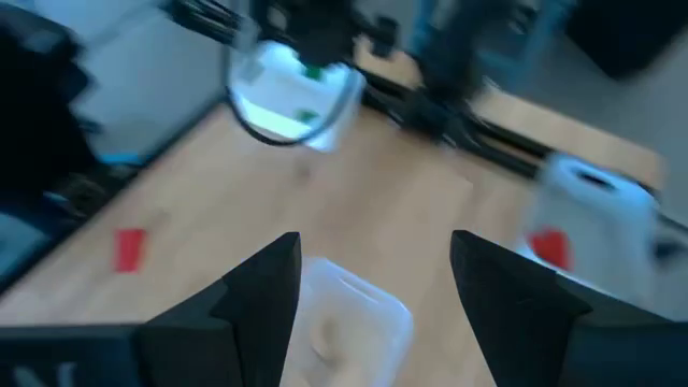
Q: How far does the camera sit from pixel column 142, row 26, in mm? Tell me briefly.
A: The distance from the camera to pixel column 142, row 26 is 2196 millimetres.
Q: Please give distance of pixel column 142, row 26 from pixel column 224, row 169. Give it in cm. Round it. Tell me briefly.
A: Pixel column 224, row 169 lies at a distance from pixel column 142, row 26 of about 219 centimetres.
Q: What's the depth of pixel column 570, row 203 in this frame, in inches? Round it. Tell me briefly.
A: The distance from the camera to pixel column 570, row 203 is 22 inches.
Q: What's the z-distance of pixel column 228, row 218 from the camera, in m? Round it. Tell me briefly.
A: The distance from the camera to pixel column 228, row 218 is 0.53 metres.
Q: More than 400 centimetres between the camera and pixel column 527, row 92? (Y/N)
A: N
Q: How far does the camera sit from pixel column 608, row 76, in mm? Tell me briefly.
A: Measured from the camera, pixel column 608, row 76 is 2045 millimetres away.
